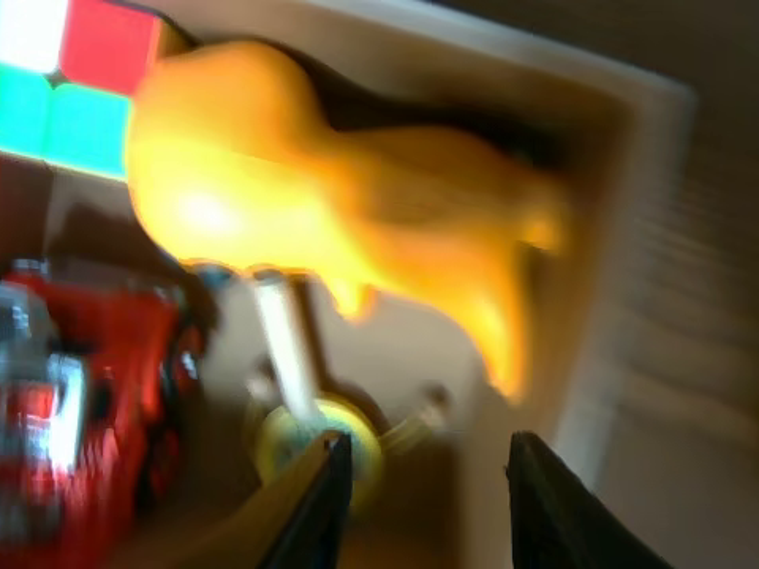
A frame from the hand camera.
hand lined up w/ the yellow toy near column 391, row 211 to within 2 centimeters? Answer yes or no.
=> No.
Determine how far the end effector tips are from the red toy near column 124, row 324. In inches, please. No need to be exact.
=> Approx. 5 inches.
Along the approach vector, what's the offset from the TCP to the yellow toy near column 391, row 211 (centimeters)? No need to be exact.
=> Approx. 7 centimeters.
